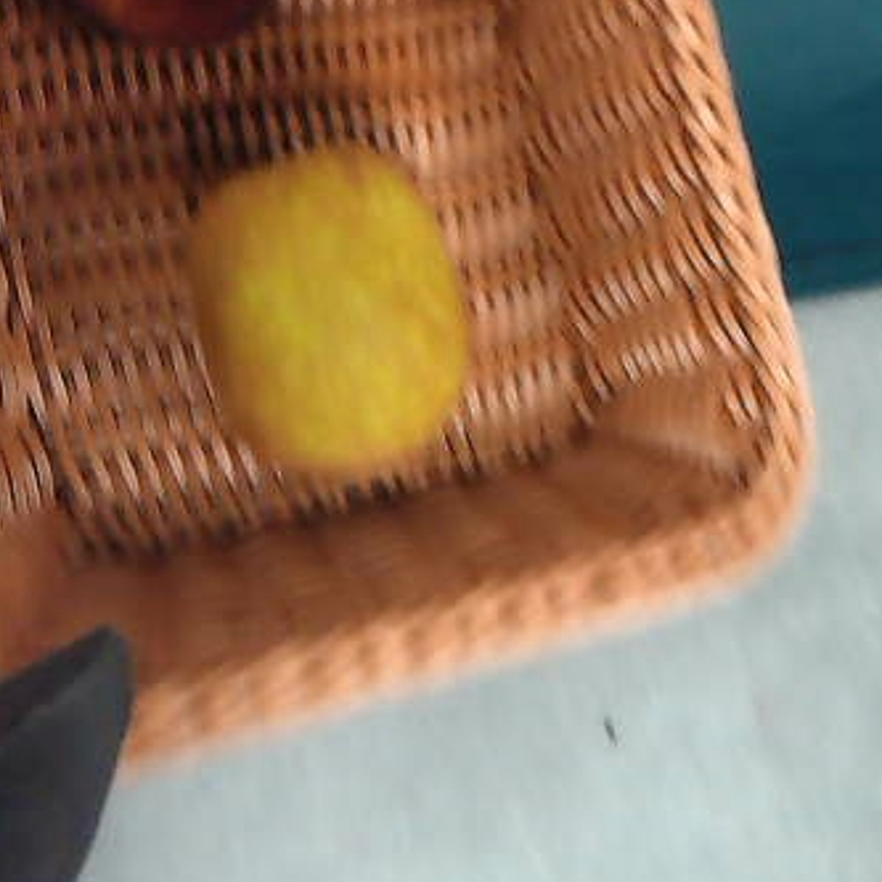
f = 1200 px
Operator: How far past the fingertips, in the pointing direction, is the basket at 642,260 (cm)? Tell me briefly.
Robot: Approx. 17.4 cm.
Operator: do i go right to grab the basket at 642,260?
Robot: yes
